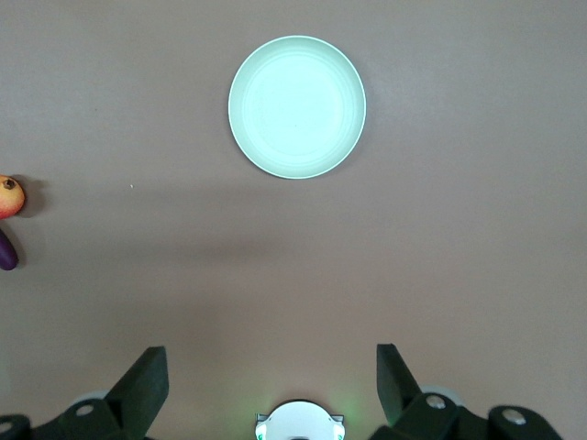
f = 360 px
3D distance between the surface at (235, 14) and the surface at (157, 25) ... 13 cm
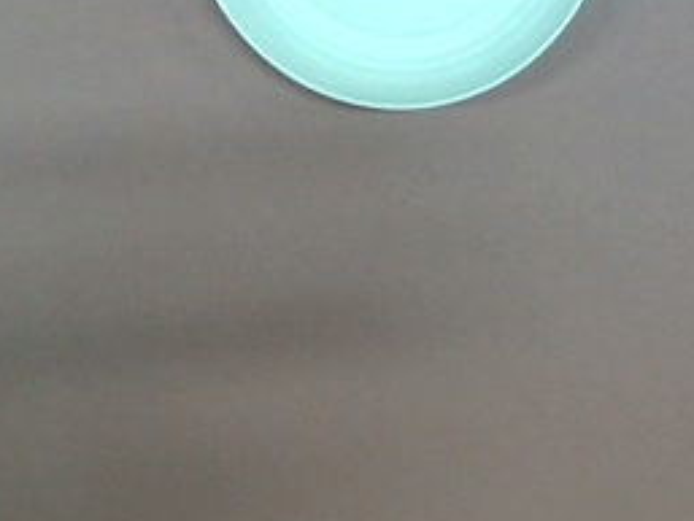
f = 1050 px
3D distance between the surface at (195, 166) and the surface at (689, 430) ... 34 cm
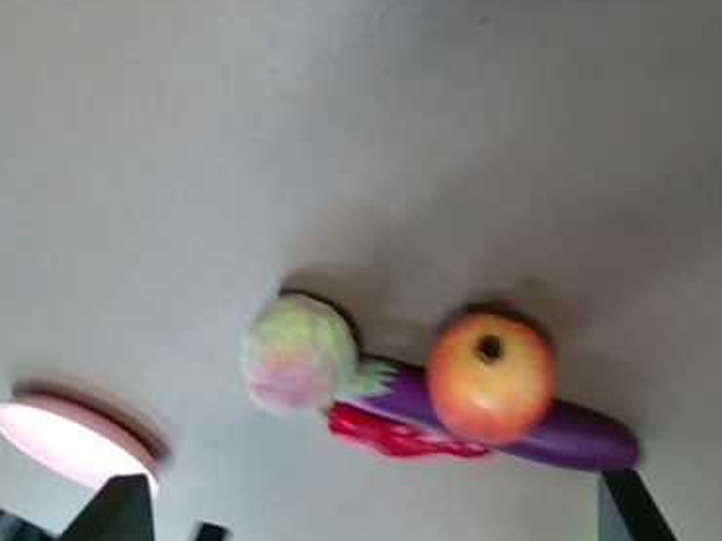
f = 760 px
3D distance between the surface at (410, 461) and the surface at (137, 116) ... 39 cm
